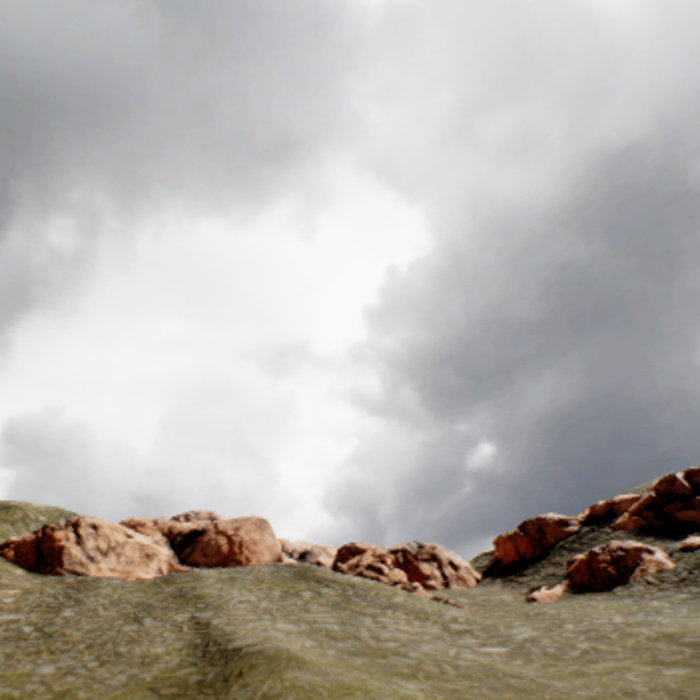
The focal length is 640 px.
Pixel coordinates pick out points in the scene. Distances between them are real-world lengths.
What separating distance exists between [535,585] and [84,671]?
117ft

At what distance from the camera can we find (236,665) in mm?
22625

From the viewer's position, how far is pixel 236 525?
5621cm

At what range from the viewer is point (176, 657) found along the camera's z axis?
25.8 metres

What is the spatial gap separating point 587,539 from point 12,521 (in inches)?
2283

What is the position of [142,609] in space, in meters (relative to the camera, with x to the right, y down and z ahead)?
(-12.47, 15.75, 35.11)

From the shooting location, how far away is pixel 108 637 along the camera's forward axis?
1185 inches

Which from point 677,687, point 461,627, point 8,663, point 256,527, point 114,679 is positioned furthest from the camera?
point 256,527

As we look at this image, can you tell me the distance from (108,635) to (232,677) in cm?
1285

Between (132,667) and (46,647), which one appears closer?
(132,667)

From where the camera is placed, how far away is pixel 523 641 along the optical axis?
30651mm

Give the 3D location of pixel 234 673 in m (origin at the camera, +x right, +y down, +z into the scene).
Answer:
(-4.29, 12.11, 21.71)

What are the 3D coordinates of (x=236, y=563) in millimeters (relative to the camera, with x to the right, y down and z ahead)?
(-9786, 18570, 51428)

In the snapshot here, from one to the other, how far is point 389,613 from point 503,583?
20.7 m

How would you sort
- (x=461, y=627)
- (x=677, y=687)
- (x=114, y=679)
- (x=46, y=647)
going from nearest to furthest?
(x=677, y=687) → (x=114, y=679) → (x=46, y=647) → (x=461, y=627)

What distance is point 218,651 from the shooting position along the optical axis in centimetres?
2535

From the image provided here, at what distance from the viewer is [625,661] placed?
2598cm

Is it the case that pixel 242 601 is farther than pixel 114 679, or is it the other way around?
pixel 242 601

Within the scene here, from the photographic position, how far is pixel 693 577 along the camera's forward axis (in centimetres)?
3967

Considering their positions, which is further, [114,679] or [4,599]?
[4,599]

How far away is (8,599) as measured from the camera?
38.8 m

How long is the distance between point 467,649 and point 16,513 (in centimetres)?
5847

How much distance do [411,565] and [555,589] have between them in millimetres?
12485
